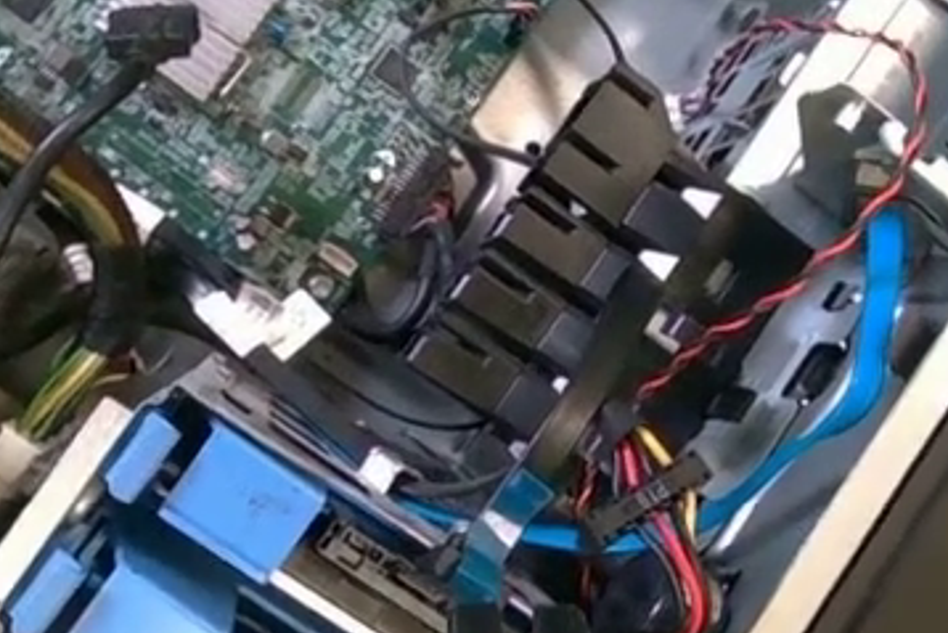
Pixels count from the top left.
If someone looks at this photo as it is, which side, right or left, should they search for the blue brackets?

left

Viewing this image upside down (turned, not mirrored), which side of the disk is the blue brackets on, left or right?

right

